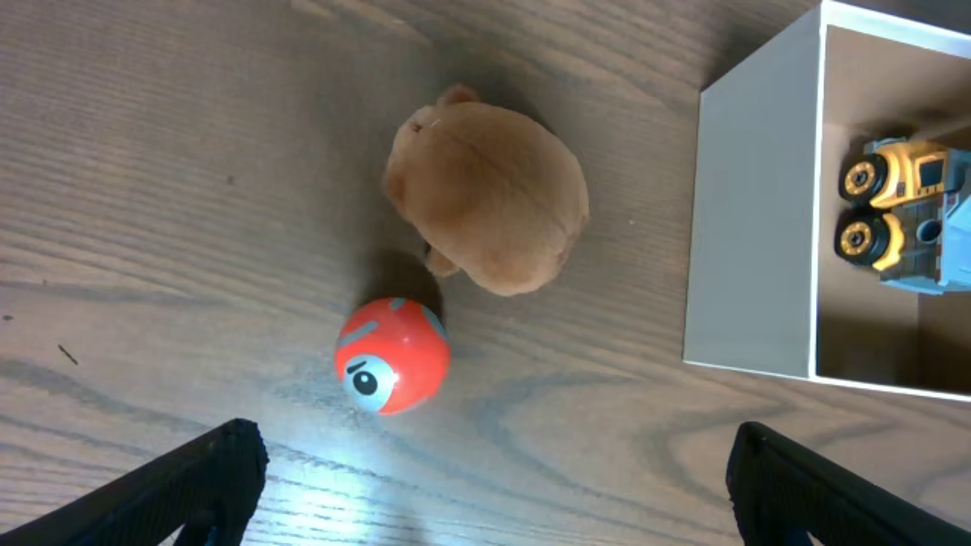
Q: Is my hand over to the left of the orange ball?
A: No
Q: what side of the eye is the gripper on, horizontally speaking, in this image?
A: Right
Q: Determine whether the gripper lies to the right or left of the wheeled yellow truck in image coordinates.
A: Left
Q: Going by the photo, to move the wheeled yellow truck to where the brown plush toy is, would you go right or left?
A: Left
Q: The box at <857, 78> is the destination. Which way should the orange ball be pushed: left or right?
A: Right
